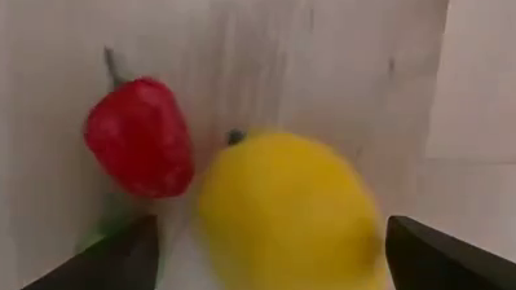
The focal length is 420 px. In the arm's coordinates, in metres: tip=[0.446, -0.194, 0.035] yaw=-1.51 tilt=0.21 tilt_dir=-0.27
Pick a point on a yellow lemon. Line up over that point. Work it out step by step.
Yellow lemon: pixel (294, 241)
Going straight down, the gripper lands at: (273, 232)
Error right in the picture ≈ 0.005 m
Error up in the picture ≈ -0.001 m
Picture right, in the arm's axes = (cos(yaw), sin(yaw)) = (cos(-1.51), sin(-1.51)) = (0.061, -0.998)
Picture up, in the arm's axes = (-sin(yaw), cos(yaw)) = (0.998, 0.061)
Move = error right × picture right + error up × picture up = 0.005 × (0.061, -0.998) + (-0.001) × (0.998, 0.061) = (-0.001, -0.005) m
Target = tip + move = (0.446, -0.194) + (-0.001, -0.005) = (0.445, -0.199) m
Distance to move = √((-0.001)² + (-0.005)²) = 0.005 m
Lined up already (within 0.02 m)? 0.005 < 0.02, so yes
